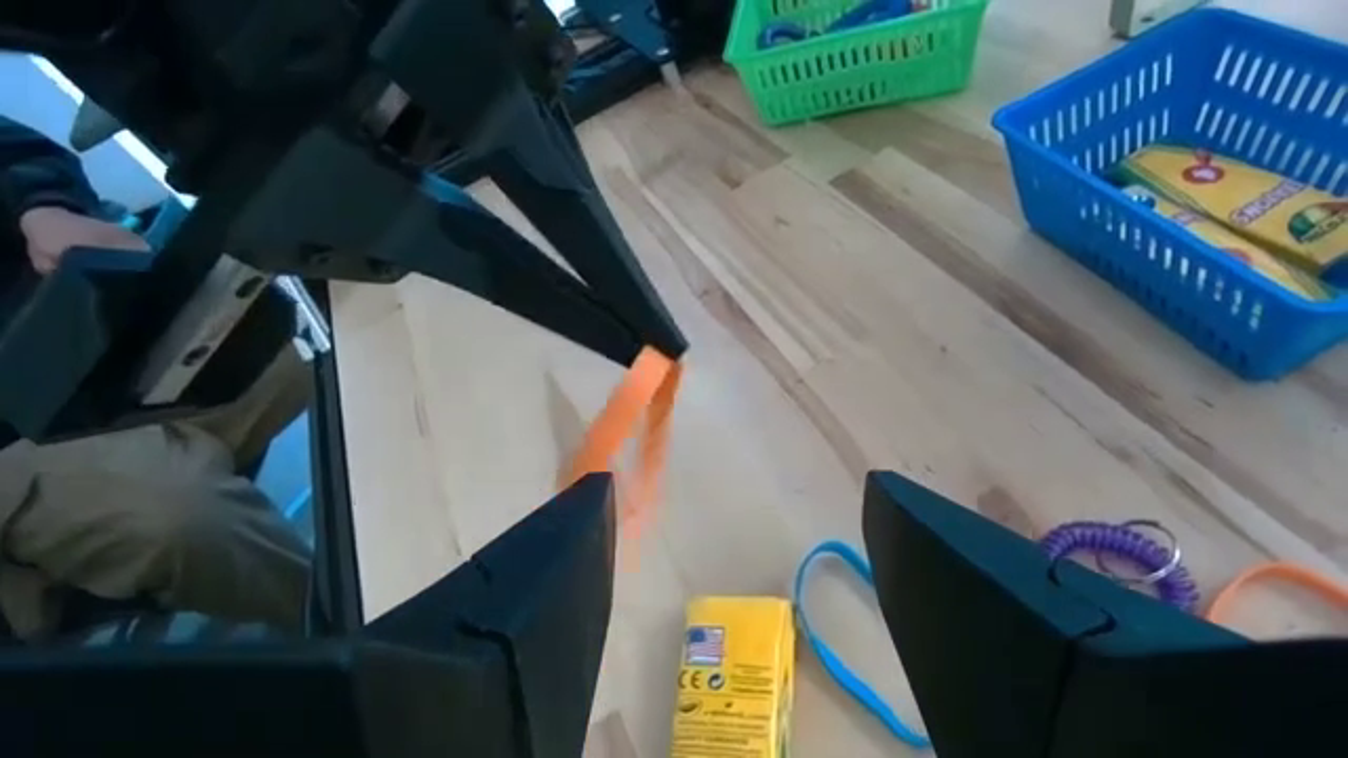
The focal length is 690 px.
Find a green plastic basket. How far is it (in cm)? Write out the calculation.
Location: (900, 60)
Edges: (727, 62), (972, 62)
Span in the image = 972 - 727 = 245 px
Real span ≈ 14.3 cm
Distance = focal length × real span / span in the image = 690 × 14.3 / 245 = 40.3 cm
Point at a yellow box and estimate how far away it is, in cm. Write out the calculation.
Location: (731, 712)
Edges: (678, 674), (791, 682)
Span in the image = √((791 - 678)² + (682 - 674)²) = 113 px
Real span ≈ 3.8 cm
Distance = focal length × real span / span in the image = 690 × 3.8 / 113 = 23.2 cm
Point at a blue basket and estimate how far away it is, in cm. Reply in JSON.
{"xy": [1228, 85], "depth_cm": 29.9}
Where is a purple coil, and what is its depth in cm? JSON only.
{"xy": [1098, 537], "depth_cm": 22.4}
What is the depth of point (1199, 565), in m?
0.217
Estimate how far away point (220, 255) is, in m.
0.137
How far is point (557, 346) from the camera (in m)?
0.382
